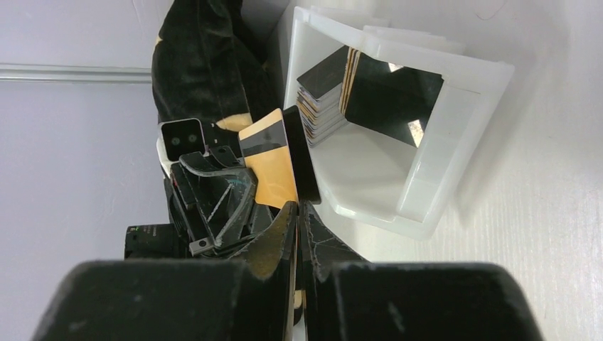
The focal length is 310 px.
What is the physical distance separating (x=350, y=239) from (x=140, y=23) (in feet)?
1.647

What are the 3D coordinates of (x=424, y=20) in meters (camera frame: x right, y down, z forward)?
(0.095, -0.115, 0.233)

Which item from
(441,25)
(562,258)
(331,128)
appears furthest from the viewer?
(331,128)

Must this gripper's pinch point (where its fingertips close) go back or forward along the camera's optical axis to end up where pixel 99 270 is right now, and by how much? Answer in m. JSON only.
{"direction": "back", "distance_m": 0.115}

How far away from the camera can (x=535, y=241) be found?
0.558ft

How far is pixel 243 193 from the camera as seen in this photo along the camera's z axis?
22.1 cm

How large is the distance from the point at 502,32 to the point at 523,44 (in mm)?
16

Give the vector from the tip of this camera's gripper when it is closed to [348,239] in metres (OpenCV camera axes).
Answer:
(0.061, 0.067, 0.227)

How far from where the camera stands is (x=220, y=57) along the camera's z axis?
1.461ft

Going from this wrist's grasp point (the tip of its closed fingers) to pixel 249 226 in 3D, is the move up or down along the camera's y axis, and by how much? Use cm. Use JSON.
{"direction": "down", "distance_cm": 2.7}

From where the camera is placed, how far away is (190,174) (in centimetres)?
28.4

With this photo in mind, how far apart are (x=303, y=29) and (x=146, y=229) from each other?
0.255 meters

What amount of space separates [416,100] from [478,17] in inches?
2.44

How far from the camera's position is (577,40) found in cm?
14.5

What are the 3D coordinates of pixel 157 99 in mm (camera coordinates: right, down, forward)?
(-233, -119, 500)

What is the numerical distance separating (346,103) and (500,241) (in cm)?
14.3

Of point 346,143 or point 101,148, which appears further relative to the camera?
point 101,148

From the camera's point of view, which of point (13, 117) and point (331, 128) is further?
point (13, 117)

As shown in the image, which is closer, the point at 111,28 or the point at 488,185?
the point at 488,185

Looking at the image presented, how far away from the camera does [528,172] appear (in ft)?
0.557

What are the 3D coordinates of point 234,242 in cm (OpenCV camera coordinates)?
(-5.5, 5.9, 25.6)

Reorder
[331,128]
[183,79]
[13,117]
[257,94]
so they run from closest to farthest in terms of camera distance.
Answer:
[331,128] → [183,79] → [257,94] → [13,117]

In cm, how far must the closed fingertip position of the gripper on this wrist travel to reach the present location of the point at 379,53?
9.2

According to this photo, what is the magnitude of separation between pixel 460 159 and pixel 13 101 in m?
0.868

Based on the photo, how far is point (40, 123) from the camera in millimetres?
672

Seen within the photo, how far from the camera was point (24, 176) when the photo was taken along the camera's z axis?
2.173ft

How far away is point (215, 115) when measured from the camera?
0.468 m
